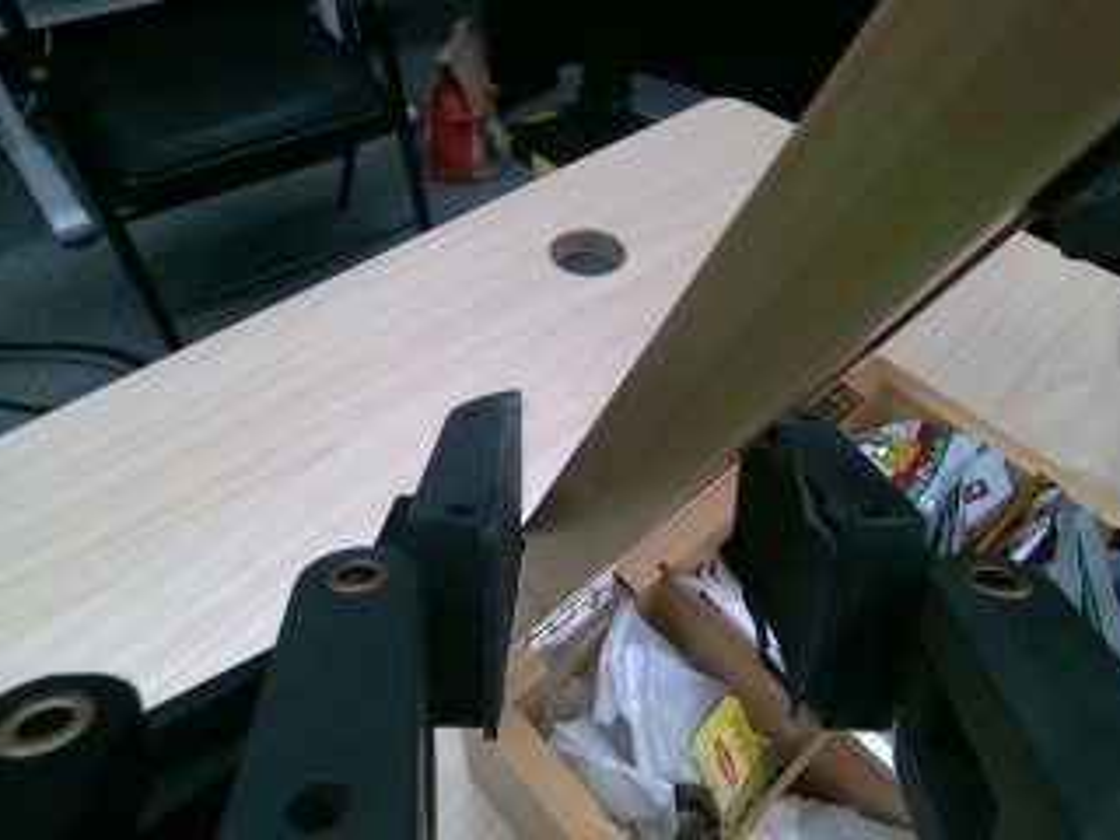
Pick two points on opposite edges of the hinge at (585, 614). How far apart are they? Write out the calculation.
Physical size ≈ 3.3 cm
Edge pixels: (536, 656), (614, 591)
Size in pixels = √((614 − 536)² + (656 − 591)²) = 102 px
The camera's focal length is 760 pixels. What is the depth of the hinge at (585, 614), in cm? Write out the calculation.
Distance = focal length × physical size ÷ size in pixels = 760 × 3.3 ÷ 102 = 24.6 cm
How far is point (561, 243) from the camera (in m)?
0.505
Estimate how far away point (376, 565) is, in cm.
7.1
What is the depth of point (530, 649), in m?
0.236
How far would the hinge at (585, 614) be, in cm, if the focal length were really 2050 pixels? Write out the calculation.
Distance = focal length × physical size ÷ size in pixels = 2050 × 3.3 ÷ 102 = 66.3 cm
